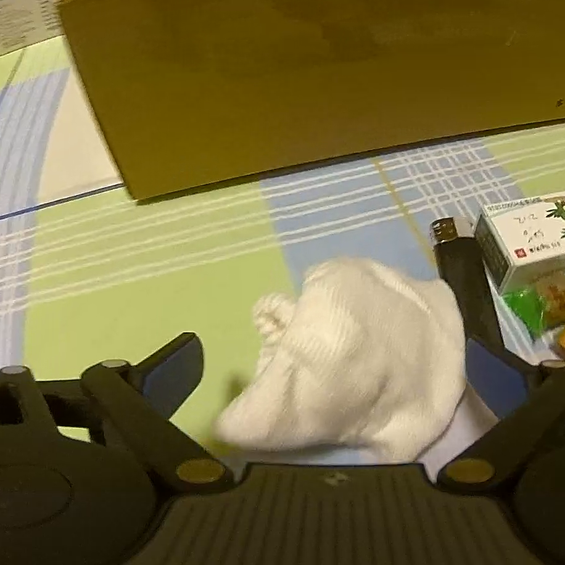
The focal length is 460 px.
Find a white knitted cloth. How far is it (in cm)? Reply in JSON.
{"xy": [363, 360], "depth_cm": 14.5}
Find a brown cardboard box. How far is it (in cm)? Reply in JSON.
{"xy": [277, 23], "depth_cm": 19.2}
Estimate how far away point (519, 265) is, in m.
0.200
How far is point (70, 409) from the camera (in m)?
0.082
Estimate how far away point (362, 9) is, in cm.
19.7
